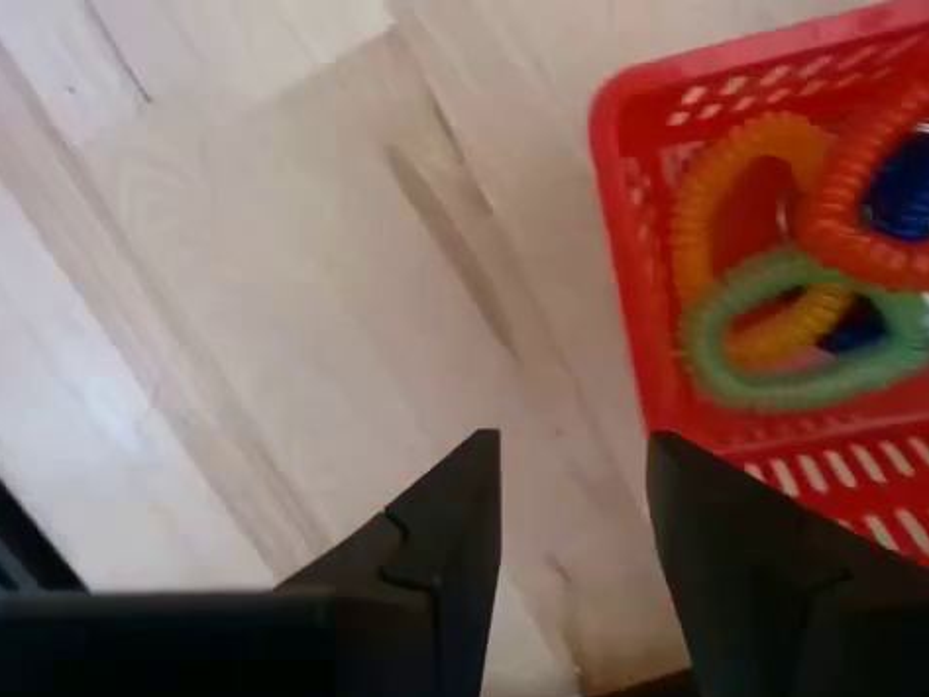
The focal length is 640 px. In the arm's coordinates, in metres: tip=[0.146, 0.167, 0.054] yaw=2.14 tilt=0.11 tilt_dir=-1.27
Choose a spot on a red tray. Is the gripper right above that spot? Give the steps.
Red tray: at (878, 472)
Going straight down, the gripper lands at: (588, 337)
Error right in the image ≈ 0.074 m
Error up in the image ≈ -0.029 m
Image right, in the arm's axes = (cos(yaw), sin(yaw)) = (cos(2.14), sin(2.14)) = (-0.539, 0.842)
Image up, in the arm's axes = (-sin(yaw), cos(yaw)) = (-0.842, -0.539)
Move = error right × image right + error up × image up = 0.074 × (-0.539, 0.842) + (-0.029) × (-0.842, -0.539) = (-0.015, 0.078) m
New position = tip + move = (0.146, 0.167) + (-0.015, 0.078) = (0.131, 0.245) m
Distance to move = √((-0.015)² + 0.078²) = 0.079 m
Lined up (within 0.02 m)? 0.079 ≥ 0.02, so no
